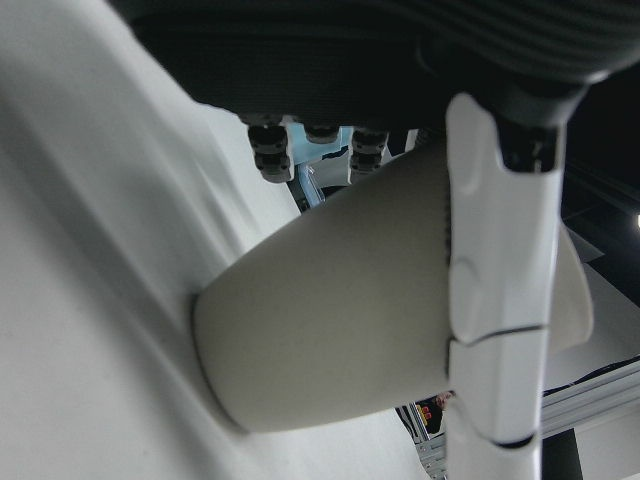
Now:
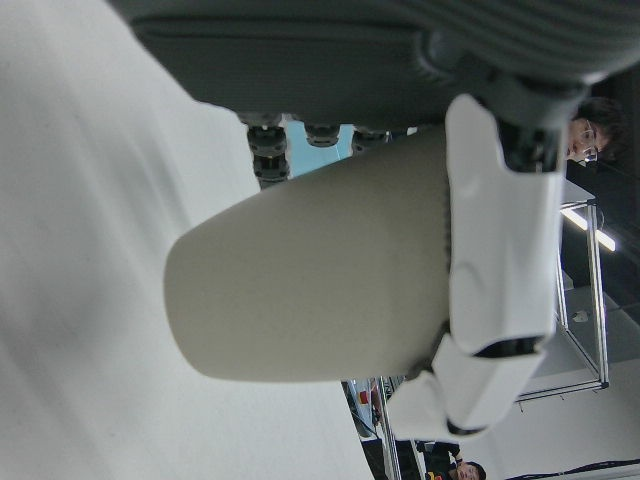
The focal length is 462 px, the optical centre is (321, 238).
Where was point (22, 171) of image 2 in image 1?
[145, 198]
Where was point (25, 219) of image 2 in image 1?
[166, 253]
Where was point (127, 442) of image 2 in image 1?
[295, 465]
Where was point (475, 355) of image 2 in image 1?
on the gripper
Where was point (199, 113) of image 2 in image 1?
hidden
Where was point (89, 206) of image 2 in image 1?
[194, 222]
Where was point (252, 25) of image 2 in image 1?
on the gripper
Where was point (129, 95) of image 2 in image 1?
[175, 87]
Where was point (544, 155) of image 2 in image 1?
on the gripper
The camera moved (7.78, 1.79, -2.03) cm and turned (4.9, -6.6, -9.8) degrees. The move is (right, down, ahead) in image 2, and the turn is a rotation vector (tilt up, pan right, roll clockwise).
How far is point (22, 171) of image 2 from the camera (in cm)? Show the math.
Same point in image 1: (145, 198)
Lens distortion: small
Corrected for the turn = (145, 198) rotated by (-4.9, 6.6, 9.8) degrees = (210, 214)
Shift in x = 210 − 22 = 188 px
Pixels from centre = 210 − 321 = -111 px
Depth = (focal length × move right − pixels from centre × move ahead) / shift = (462 × 7.78 − (-111) × (-2.03)) / 188 = (3594.36 − 225.33) / 188 = 3369.03 / 188 = 17.9 cm
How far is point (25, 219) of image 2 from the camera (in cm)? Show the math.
Same point in image 1: (166, 253)
Lens distortion: small
Corrected for the turn = (166, 253) rotated by (-4.9, 6.6, 9.8) degrees = (219, 270)
Shift in x = 219 − 25 = 194 px
Pixels from centre = 219 − 321 = -102 px
Depth = (focal length × move right − pixels from centre × move ahead) / shift = (462 × 7.78 − (-102) × (-2.03)) / 194 = (3594.36 − 207.06) / 194 = 3387.3 / 194 = 17.5 cm
